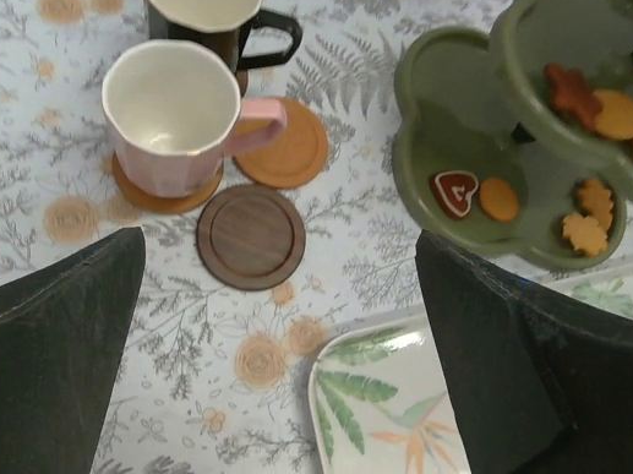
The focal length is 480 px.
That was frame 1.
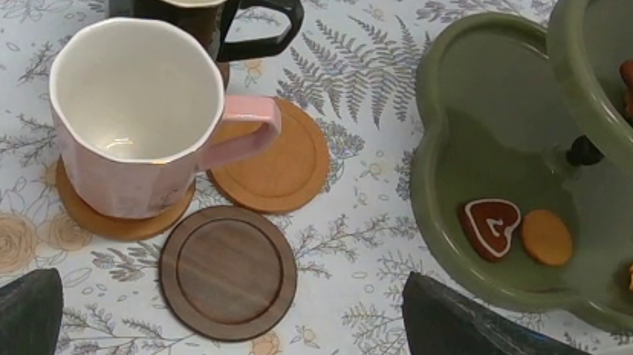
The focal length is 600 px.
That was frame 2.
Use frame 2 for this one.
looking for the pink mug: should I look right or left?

Left.

